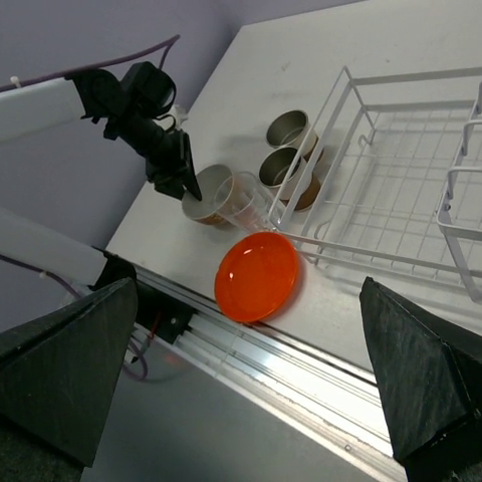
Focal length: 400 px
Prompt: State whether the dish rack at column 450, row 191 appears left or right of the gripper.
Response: Right

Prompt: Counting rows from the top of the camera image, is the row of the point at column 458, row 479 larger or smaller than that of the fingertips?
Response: Larger

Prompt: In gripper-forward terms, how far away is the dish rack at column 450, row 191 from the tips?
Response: 12.0 cm

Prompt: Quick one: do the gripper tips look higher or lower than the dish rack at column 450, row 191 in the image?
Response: Lower

